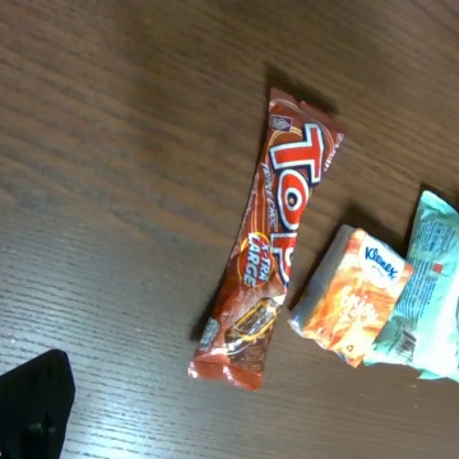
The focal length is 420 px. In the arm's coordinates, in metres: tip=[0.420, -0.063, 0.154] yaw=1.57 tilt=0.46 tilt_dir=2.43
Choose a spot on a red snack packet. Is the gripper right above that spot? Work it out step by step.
Red snack packet: pixel (304, 139)
Going straight down, the gripper lands at: (180, 258)
Offset right in the picture ≈ 0.063 m
Offset up in the picture ≈ 0.069 m
Picture right, in the arm's axes = (cos(yaw), sin(yaw)) = (cos(1.57), sin(1.57)) = (0.001, 1.000)
Picture up, in the arm's axes = (-sin(yaw), cos(yaw)) = (-1.000, 0.001)
Move = offset right × picture right + offset up × picture up = 0.063 × (0.001, 1.000) + 0.069 × (-1.000, 0.001) = (-0.069, 0.063) m
Target = tip + move = (0.420, -0.063) + (-0.069, 0.063) = (0.351, 0.000) m
Distance to move = √((-0.069)² + 0.063²) = 0.093 m
Lined up (within 0.02 m)? 0.093 ≥ 0.02, so no
